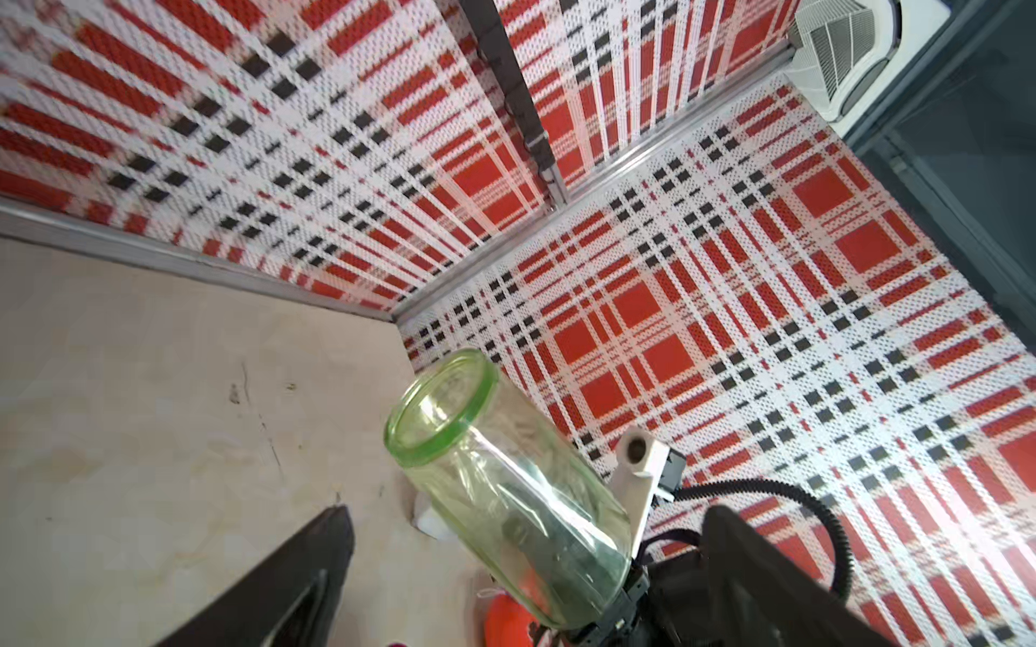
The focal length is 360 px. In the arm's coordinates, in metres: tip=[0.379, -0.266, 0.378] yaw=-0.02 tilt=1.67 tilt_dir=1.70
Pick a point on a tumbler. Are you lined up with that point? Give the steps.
Tumbler: at (504, 493)
Spot straight below the gripper: below the image
Error right in the image ≈ 0.024 m
Error up in the image ≈ 0.051 m
Image right, in the arm's axes = (cos(yaw), sin(yaw)) = (cos(-0.02), sin(-0.02)) = (1.000, -0.020)
Image up, in the arm's axes = (-sin(yaw), cos(yaw)) = (0.020, 1.000)
Move = error right · image right + error up · image up = 0.024 · (1.000, -0.020) + 0.051 · (0.020, 1.000) = (0.025, 0.051) m
Target = tip + move = (0.379, -0.266) + (0.025, 0.051) = (0.404, -0.215) m
Length of the move = √(0.025² + 0.051²) = 0.057 m
Lined up (within 0.02 m)? 0.057 ≥ 0.02, so no
